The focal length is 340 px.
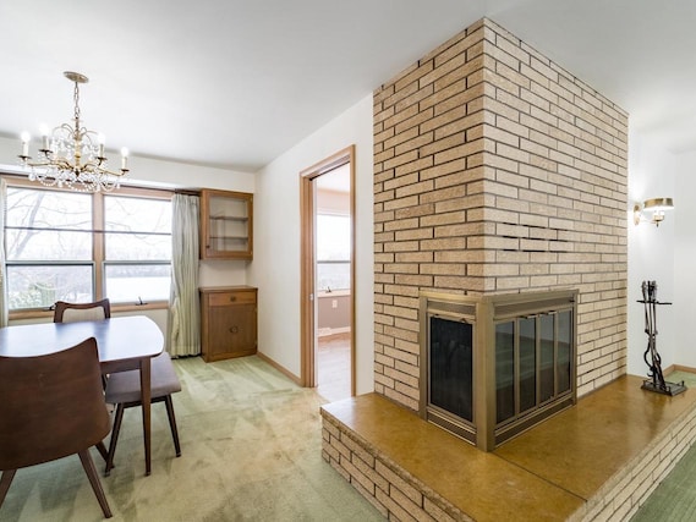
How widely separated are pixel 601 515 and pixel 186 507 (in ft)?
6.54

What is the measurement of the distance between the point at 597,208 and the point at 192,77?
3068mm

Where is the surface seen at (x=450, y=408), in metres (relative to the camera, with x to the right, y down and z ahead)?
(0.58, 0.84, 1.92)

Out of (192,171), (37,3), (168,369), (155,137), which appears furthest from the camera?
(192,171)

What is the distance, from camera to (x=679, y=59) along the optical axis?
208 cm

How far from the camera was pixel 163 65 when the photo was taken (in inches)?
86.3

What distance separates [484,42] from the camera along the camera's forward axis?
5.78 feet

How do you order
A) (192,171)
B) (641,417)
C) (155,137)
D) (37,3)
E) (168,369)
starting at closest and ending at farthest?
(37,3)
(641,417)
(168,369)
(155,137)
(192,171)

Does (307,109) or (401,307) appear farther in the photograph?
(307,109)

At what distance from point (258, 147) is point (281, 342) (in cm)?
225

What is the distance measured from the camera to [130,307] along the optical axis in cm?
434

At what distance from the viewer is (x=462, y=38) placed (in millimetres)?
1863

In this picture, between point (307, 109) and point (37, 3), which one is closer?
point (37, 3)

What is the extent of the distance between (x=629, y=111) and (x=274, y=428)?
389 cm

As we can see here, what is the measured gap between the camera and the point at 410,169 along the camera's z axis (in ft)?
7.21

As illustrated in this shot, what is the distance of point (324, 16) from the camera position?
5.75 feet

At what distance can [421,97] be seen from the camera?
2.13 m

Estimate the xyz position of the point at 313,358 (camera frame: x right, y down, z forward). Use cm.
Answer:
(-35, 101, 351)

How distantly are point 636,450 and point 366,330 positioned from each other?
167 centimetres

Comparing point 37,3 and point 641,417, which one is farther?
point 641,417

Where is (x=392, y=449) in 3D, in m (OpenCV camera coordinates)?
(0.23, 0.97, 1.75)

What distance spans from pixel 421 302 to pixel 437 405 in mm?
607

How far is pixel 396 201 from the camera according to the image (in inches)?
91.0
